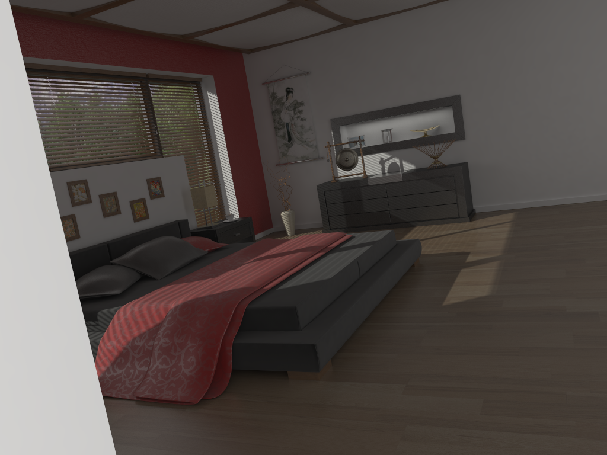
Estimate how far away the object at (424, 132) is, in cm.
634.2
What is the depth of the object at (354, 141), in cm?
670.5
